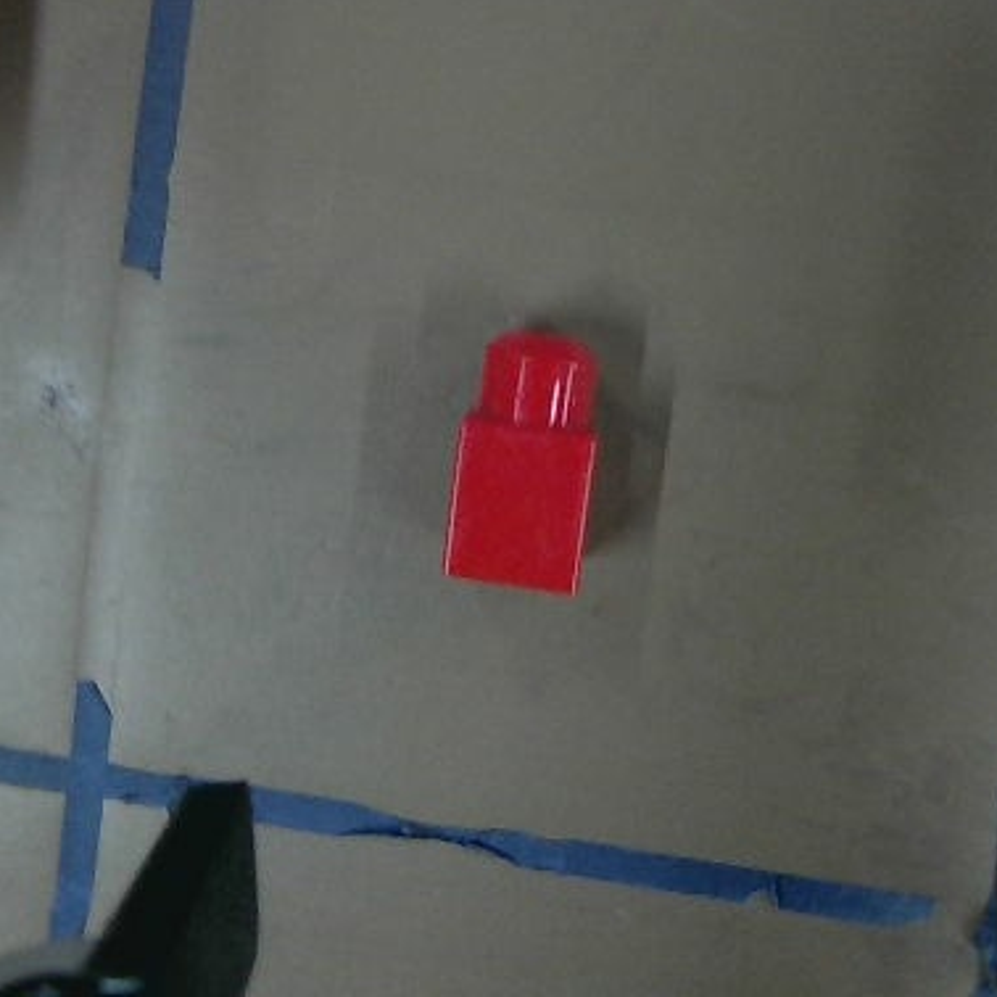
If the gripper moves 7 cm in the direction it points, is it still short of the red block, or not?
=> yes
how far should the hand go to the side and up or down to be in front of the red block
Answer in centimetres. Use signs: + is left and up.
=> (1.3, 3.1)
